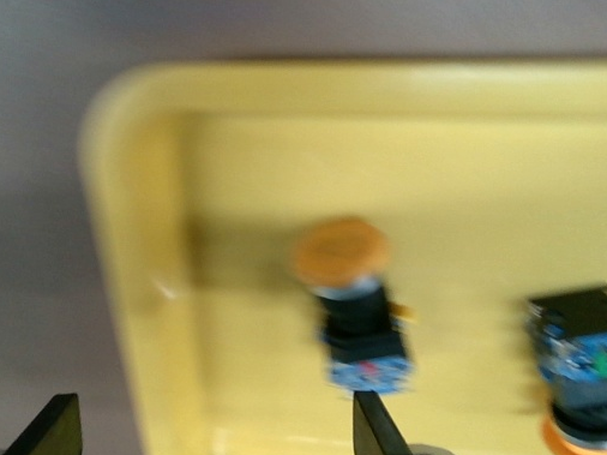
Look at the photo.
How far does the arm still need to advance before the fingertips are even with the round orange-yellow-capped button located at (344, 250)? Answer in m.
0.030m
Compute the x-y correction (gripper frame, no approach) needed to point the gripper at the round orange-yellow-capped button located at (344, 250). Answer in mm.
right by 50mm, up by 49mm
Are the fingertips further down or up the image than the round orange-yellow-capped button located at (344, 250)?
down
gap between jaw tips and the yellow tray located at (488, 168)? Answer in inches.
5.3in
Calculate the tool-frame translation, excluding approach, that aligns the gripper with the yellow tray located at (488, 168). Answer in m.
right by 0.104m, up by 0.082m
